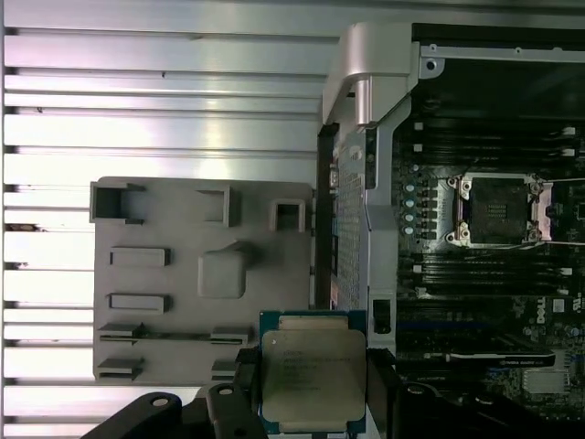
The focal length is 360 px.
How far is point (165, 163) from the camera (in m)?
0.36
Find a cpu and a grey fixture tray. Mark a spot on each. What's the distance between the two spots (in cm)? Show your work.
Cpu: at (313, 380), depth: about 14.3 cm
Grey fixture tray: at (174, 225), depth: about 35.9 cm
Offset in the image plane: about 13.9 cm
Depth offset = 35.9 - 14.3 = 21.6 cm
Distance = sqrt(offset in the image plane^2 + depth offset^2) = sqrt(13.9^2 + 21.6^2) = 25.7 cm
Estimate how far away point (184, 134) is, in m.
0.36
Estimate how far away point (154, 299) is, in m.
0.35
